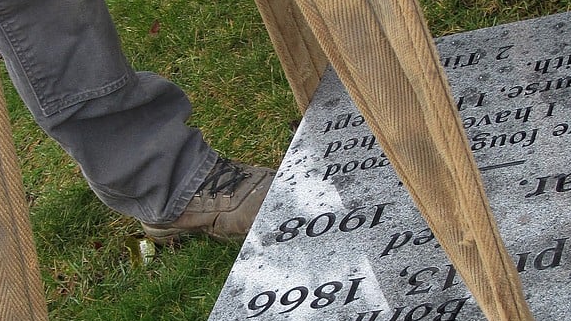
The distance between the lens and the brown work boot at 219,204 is 283.8 centimeters.
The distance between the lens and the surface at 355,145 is 242.8 centimeters.
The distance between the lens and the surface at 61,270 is 305.1 centimeters.
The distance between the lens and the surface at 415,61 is 143.1 centimeters.
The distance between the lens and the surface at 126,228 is 311.0 centimeters.
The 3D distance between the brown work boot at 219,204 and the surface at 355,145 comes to 47.6 centimeters.
